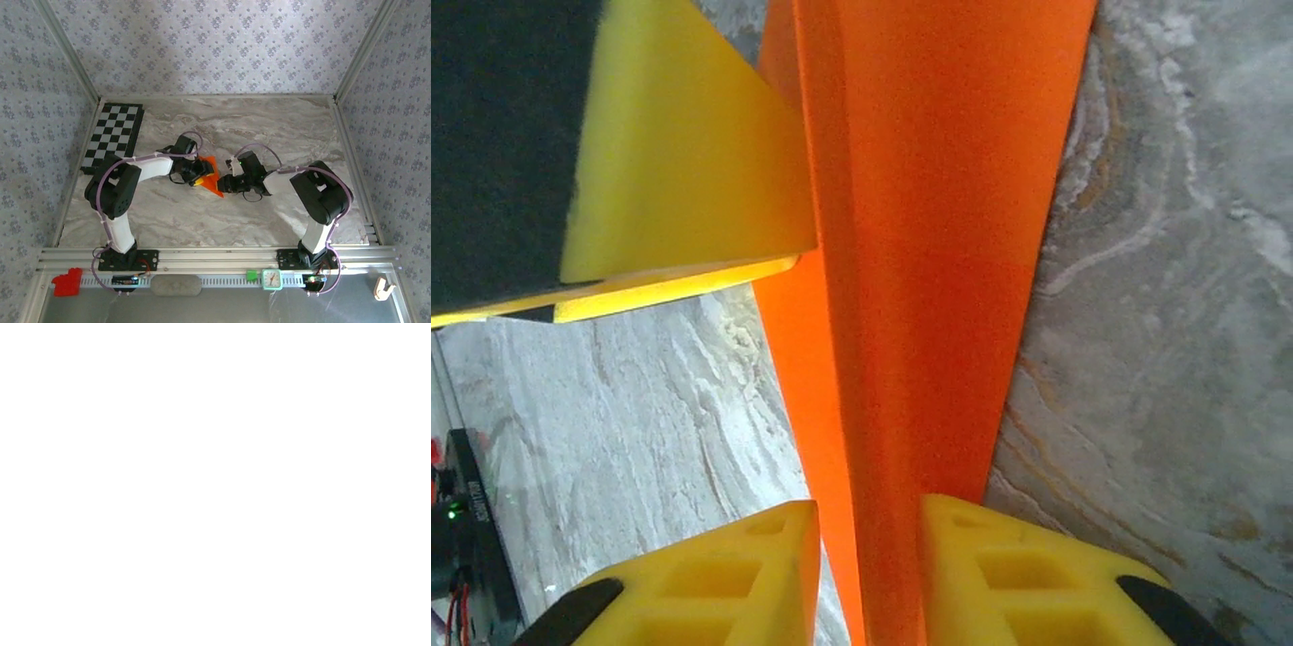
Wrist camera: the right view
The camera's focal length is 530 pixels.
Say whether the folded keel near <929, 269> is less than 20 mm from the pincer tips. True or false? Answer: false
